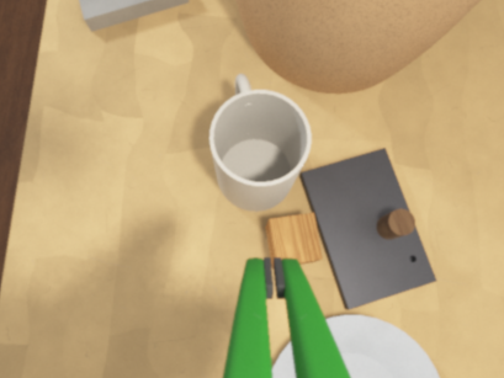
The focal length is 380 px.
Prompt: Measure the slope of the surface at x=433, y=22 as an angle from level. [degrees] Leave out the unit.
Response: 87

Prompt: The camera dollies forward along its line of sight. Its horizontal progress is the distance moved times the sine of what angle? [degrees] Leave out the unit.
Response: 15

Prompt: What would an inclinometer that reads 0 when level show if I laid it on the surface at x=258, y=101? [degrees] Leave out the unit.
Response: 90

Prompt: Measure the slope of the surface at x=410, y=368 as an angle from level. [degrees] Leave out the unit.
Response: 17

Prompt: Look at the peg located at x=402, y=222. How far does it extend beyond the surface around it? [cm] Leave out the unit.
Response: 3.3

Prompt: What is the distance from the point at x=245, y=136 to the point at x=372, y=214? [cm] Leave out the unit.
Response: 15.4

